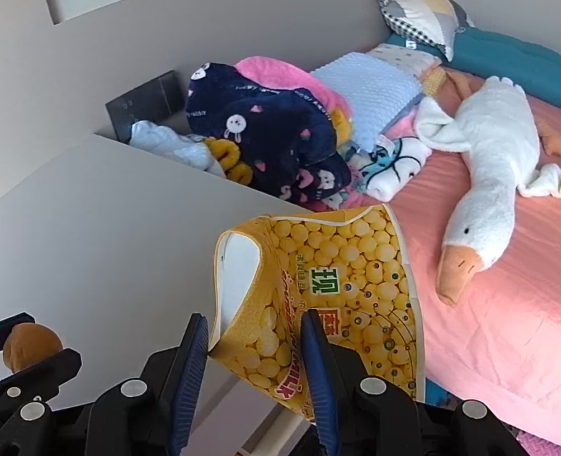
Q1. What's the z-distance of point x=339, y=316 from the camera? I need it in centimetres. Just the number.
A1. 12.8

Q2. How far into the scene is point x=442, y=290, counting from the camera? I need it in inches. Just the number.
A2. 22.3

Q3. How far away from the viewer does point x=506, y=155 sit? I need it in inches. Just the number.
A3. 26.8

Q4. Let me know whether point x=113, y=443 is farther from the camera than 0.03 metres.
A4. Yes

